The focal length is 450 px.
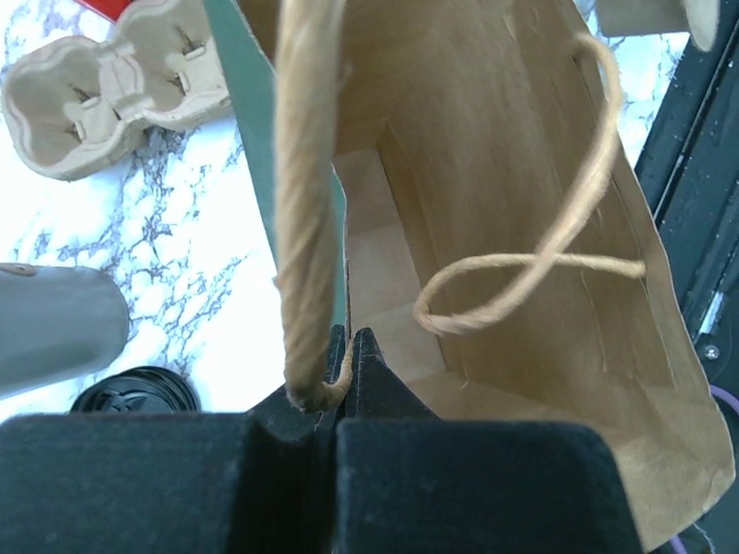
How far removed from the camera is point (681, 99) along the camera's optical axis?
37.3 centimetres

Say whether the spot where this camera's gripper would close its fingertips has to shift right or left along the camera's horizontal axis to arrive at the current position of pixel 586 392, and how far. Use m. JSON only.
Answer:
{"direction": "right", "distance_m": 0.100}

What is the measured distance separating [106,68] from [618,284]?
1.325ft

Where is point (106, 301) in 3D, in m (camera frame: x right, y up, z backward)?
(-0.242, -0.018, -0.408)

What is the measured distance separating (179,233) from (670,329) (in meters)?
0.395

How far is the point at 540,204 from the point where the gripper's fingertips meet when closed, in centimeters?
10.8

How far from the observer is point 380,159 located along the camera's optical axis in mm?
357

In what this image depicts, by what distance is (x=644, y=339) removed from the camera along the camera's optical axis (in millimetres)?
159

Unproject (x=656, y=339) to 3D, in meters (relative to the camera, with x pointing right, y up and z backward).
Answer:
(0.098, -0.020, -0.155)

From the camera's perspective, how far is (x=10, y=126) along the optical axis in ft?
1.217

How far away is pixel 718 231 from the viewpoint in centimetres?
37.0

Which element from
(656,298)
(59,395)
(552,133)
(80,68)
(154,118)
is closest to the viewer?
(656,298)

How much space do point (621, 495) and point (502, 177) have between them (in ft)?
0.665

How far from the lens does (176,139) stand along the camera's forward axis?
42.0cm

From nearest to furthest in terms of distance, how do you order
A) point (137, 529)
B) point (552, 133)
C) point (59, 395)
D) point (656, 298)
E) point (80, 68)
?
point (137, 529) < point (656, 298) < point (552, 133) < point (80, 68) < point (59, 395)

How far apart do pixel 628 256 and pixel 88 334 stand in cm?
40.5

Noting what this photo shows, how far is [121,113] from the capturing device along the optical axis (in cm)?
36.8

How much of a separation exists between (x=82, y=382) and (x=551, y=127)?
18.28 inches

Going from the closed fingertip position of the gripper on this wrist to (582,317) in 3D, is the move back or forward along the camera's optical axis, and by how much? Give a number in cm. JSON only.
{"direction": "forward", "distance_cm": 3.8}

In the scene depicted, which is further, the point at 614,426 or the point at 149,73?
the point at 149,73

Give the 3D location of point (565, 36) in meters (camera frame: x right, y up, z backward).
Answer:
(0.066, 0.085, -0.154)

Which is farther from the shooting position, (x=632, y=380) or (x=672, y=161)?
(x=672, y=161)

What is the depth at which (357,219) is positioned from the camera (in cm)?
36.8

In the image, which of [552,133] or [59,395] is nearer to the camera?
[552,133]

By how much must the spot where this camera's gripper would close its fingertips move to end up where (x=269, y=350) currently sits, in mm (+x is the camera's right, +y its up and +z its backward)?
(-88, -43, -265)

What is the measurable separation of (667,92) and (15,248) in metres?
0.616

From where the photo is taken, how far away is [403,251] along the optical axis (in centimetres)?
36.9
